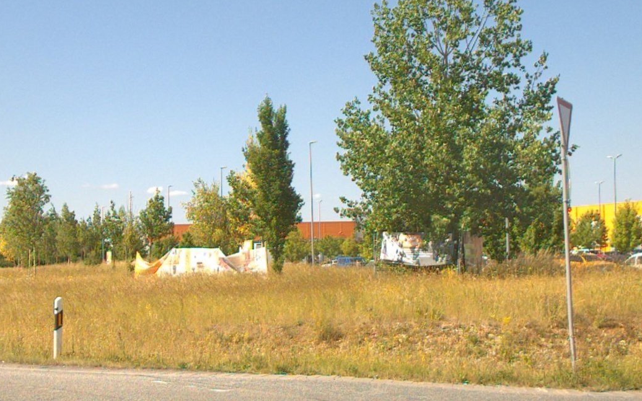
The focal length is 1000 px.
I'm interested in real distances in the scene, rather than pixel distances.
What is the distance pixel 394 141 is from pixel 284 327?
36.8 ft

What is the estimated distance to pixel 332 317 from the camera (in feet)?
57.9

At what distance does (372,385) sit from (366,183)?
739 inches

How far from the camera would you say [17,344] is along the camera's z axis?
17.2 metres

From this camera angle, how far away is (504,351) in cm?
1632

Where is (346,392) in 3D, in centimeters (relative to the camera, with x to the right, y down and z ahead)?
(28, 205, 1119)

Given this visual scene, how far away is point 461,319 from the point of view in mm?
17420

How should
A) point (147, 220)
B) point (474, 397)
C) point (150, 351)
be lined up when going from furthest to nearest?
1. point (147, 220)
2. point (150, 351)
3. point (474, 397)

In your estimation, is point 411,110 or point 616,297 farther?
point 411,110

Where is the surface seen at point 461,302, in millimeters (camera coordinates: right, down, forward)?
(2578, 1796, 18610)

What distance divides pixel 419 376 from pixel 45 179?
139 feet

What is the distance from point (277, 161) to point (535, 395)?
26.6 m

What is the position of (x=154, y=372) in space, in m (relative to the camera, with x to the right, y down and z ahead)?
(-2.27, 2.24, 13.47)

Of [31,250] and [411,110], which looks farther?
[31,250]

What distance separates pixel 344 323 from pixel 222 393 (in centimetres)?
675

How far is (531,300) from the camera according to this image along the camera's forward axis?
59.8 ft

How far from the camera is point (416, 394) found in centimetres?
1115

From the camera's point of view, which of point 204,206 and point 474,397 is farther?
point 204,206

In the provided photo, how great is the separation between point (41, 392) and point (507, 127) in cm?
2170

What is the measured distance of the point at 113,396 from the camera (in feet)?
35.3

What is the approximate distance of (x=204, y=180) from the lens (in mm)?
65491

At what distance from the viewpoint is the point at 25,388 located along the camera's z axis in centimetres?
1157

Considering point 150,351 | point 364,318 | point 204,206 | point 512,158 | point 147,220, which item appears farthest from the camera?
point 204,206
